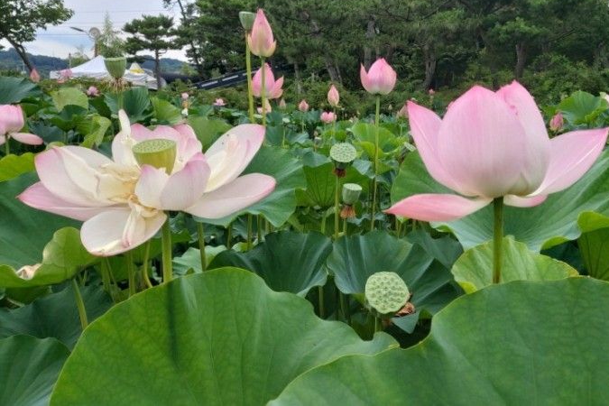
The estimated depth of the large green lotus leaf at pixel (203,344) from the camera is 63.6 cm.
Looking at the green stem at pixel (375,161) and the lotus seed pod at pixel (156,153), the camera sits closer to the lotus seed pod.
Along the camera's viewing axis, the pink petal at pixel (483,143) is 64.1 cm out.
Checking the point at (510,219) against the open lotus blossom at pixel (147,182), the one with less depth is the open lotus blossom at pixel (147,182).
Between the point at (528,261) and the point at (553,319), the one that lies farther from the camera is the point at (528,261).
From where the picture was taken, the point at (382,78) is about 185.6 cm away.
The direct distance between the large green lotus leaf at pixel (203,344) and the green stem at pixel (375,161) works out to 99.6 cm.
